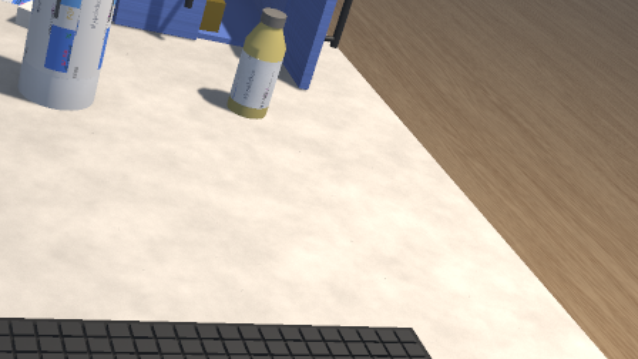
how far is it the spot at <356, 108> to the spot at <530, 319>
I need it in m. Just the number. 0.45
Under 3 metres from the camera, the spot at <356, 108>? yes
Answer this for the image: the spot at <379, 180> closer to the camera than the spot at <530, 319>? no
